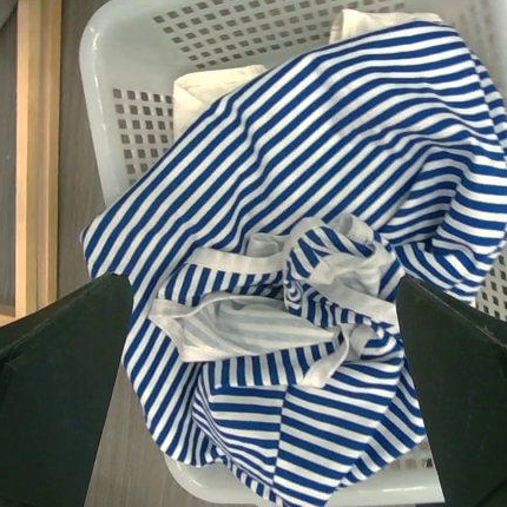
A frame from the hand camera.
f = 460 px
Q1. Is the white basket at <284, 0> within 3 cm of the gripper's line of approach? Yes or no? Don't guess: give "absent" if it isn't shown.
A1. Yes

